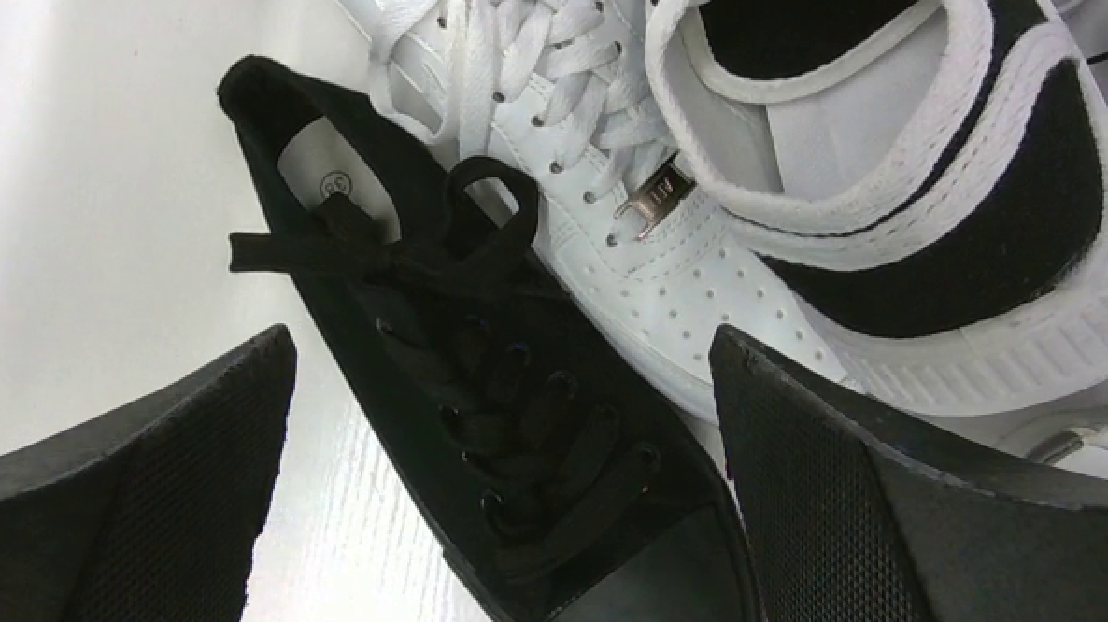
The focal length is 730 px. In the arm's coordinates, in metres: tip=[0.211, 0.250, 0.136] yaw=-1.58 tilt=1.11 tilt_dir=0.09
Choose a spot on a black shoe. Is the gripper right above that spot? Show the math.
Black shoe: pixel (475, 430)
Going straight down, the gripper lands at: (552, 371)
Offset right in the picture: about -0.023 m
Offset up in the picture: about -0.017 m
Picture right, in the arm's axes = (cos(yaw), sin(yaw)) = (cos(-1.58), sin(-1.58)) = (-0.009, -1.000)
Picture up, in the arm's axes = (-sin(yaw), cos(yaw)) = (1.000, -0.009)
Move = offset right * picture right + offset up * picture up = -0.023 * (-0.009, -1.000) + (-0.017) * (1.000, -0.009) = (-0.017, 0.023) m
Goal = tip + move = (0.211, 0.250) + (-0.017, 0.023) = (0.194, 0.273) m
Distance to move = sqrt((-0.017)^2 + 0.023^2) = 0.029 m
Lined up (within 0.02 m)? 0.029 >= 0.02, so no
